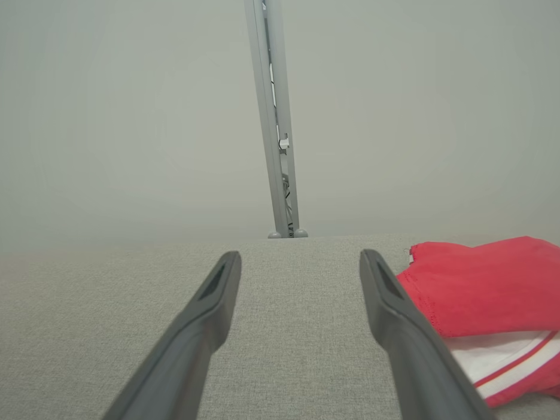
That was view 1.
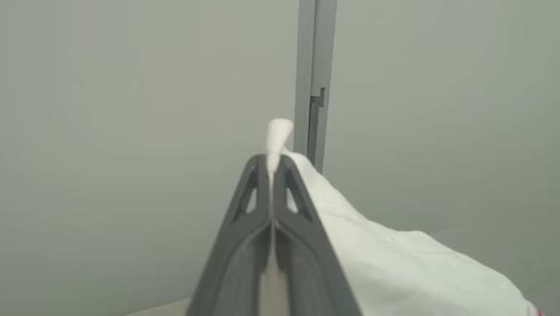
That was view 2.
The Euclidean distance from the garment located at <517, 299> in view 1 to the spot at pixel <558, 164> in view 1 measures 68.4 cm.
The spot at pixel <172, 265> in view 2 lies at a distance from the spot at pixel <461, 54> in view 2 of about 69.7 cm.
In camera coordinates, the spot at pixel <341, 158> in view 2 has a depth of 69.8 cm.
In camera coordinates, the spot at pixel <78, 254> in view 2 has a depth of 54.9 cm.
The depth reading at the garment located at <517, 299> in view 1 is 23.0 cm.
